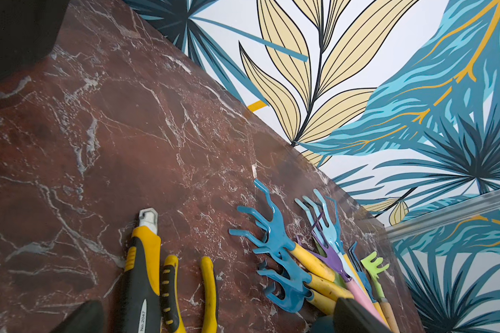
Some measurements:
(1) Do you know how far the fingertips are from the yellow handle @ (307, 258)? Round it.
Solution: Estimated at 33 cm.
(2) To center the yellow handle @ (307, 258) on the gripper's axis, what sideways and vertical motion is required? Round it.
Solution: It's 14 cm to the right and 20 cm down in the gripper's frame.
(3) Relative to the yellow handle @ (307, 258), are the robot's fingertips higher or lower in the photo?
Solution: The robot's fingertips are lower in the photo.
